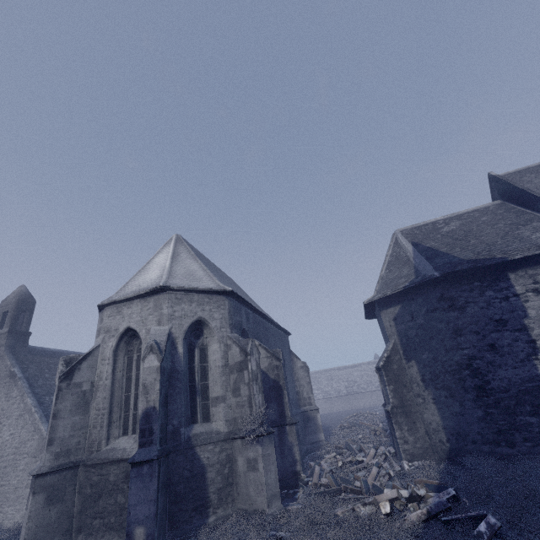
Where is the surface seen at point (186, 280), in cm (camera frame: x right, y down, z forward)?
(-352, 45, 1142)

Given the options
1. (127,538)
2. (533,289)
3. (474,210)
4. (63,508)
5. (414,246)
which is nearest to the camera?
(127,538)

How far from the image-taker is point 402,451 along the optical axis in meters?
11.4

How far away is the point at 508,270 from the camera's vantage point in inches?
447

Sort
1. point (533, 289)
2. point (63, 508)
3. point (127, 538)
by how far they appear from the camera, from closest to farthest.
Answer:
point (127, 538) < point (63, 508) < point (533, 289)

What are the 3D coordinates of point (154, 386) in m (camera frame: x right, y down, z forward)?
(-3.36, 3.39, 7.88)

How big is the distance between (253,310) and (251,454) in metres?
6.66

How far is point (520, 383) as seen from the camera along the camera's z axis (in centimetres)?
984

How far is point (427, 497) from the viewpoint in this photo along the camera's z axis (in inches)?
268

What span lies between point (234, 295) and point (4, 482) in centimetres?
1399

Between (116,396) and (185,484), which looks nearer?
(185,484)

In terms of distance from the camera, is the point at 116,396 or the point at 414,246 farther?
the point at 414,246

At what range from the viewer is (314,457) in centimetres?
1416

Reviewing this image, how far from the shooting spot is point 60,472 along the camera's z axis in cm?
794

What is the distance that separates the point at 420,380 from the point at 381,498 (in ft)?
21.4

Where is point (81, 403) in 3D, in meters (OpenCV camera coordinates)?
(-6.27, 4.45, 8.98)

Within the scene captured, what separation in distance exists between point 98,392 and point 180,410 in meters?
3.02

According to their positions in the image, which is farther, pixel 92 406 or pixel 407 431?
pixel 407 431

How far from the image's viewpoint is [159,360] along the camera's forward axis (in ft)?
26.9

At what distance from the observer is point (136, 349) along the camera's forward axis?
10.1m

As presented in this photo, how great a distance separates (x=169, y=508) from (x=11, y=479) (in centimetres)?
1095

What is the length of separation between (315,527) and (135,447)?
220 inches

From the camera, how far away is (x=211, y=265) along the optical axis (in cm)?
1622
